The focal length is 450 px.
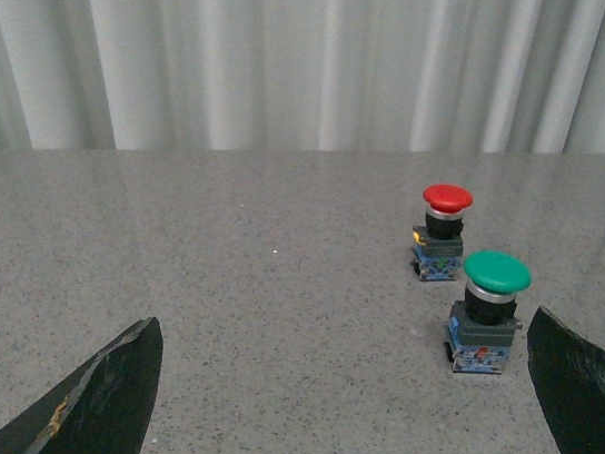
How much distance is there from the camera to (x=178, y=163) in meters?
0.626

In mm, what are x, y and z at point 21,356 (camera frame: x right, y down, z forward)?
(-189, 87, 292)

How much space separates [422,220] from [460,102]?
0.281m

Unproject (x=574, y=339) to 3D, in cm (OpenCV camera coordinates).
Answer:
(5.4, 2.2, 8.8)

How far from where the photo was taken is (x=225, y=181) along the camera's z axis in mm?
564

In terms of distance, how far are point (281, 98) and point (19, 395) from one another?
1.663ft

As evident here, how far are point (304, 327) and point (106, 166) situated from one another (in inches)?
16.86

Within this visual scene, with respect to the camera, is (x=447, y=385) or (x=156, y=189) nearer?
(x=447, y=385)

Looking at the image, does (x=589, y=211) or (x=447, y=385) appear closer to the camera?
(x=447, y=385)

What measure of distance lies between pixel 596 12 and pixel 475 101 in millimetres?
176

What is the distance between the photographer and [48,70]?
2.036ft

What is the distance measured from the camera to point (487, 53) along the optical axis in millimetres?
630

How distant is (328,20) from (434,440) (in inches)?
20.66

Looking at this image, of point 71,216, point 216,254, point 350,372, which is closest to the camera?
point 350,372

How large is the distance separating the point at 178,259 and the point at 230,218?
0.090 meters

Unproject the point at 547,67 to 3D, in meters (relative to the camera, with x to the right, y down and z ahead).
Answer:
(0.351, -0.228, 0.638)

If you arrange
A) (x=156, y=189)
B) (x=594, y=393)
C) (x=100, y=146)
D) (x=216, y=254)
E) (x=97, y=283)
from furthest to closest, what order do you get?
(x=100, y=146) > (x=156, y=189) > (x=216, y=254) > (x=97, y=283) > (x=594, y=393)

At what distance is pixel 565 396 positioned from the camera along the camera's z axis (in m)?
0.086

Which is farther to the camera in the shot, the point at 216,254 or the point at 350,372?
the point at 216,254

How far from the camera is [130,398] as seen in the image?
82mm

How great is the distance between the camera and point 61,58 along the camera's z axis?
62.4cm

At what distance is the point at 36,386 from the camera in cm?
27.0

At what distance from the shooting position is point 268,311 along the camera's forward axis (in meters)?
0.339
